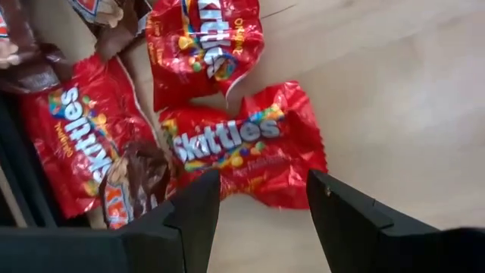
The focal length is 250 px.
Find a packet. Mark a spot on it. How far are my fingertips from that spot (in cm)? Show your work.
Where the fingertips would meet: at (266, 181), depth ≈ 11.0 cm
Packet: at (263, 146), depth ≈ 11.7 cm
Forward = object depth − fingertip depth = 11.7 − 11.0 = 0.7 cm
Right of the fingertips ≈ -0.1 cm
Down from the fingertips ≈ -1.5 cm
Distance = √(forward² + right² + down²) = √(0.7² + (-0.1)² + (-1.5)²) = 1.7 cm
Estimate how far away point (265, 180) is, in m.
0.12
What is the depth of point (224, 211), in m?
0.14
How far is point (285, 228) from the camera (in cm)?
13.7
